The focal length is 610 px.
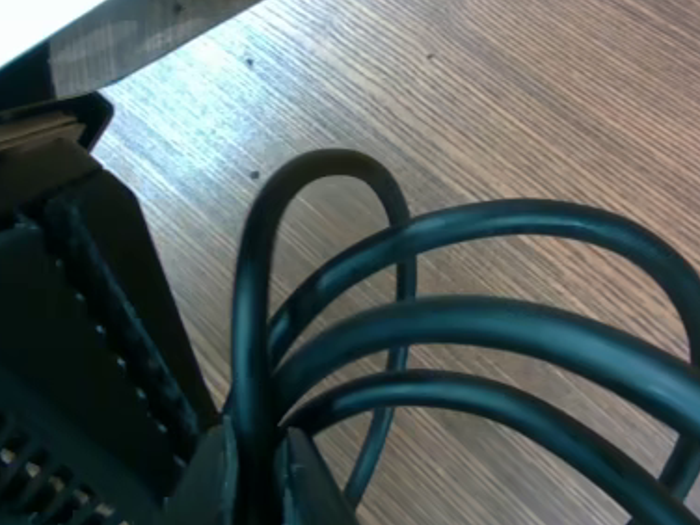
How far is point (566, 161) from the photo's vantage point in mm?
267

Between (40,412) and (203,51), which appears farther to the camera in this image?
(203,51)

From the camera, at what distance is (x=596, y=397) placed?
0.26m

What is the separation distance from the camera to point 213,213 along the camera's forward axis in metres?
0.27

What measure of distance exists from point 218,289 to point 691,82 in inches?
8.55

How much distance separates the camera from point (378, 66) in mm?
276

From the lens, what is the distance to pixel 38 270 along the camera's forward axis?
0.281 ft

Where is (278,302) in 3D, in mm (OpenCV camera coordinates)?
(-33, 18, 268)

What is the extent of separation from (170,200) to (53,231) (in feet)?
0.59

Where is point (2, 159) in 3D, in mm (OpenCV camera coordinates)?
(-59, -18, 95)

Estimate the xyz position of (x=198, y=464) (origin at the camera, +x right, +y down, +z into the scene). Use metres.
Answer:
(-0.020, 0.026, 0.077)

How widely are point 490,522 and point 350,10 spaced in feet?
0.75

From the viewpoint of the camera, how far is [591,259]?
0.26 m

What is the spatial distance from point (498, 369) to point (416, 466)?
52 millimetres

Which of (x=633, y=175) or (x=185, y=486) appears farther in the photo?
(x=633, y=175)

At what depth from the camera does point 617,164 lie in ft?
0.87

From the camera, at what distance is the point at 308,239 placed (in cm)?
27.0

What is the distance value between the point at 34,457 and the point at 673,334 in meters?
0.24

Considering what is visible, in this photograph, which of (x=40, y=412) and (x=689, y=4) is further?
(x=689, y=4)

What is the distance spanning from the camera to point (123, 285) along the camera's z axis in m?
0.10

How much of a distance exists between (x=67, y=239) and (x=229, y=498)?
0.184ft
